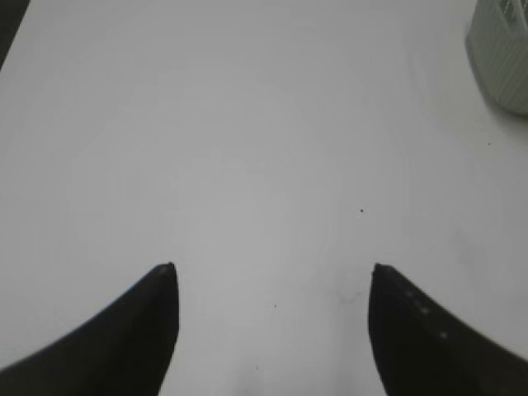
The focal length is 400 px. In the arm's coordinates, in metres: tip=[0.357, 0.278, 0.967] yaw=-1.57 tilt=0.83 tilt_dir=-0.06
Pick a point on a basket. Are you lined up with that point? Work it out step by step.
Basket: at (504, 58)
Where the gripper would land if it went straight down: (250, 354)
Offset right in the picture ≈ 0.221 m
Offset up in the picture ≈ 0.245 m
Picture right, in the arm's axes = (cos(yaw), sin(yaw)) = (cos(-1.57), sin(-1.57)) = (0.001, -1.000)
Picture up, in the arm's axes = (-sin(yaw), cos(yaw)) = (1.000, 0.001)
Move = offset right · picture right + offset up · picture up = 0.221 · (0.001, -1.000) + 0.245 · (1.000, 0.001) = (0.245, -0.221) m
Goal = tip + move = (0.357, 0.278) + (0.245, -0.221) = (0.602, 0.057) m
Distance to move = √(0.245² + (-0.221)²) = 0.330 m
Lined up (within 0.02 m)? 0.330 ≥ 0.02, so no
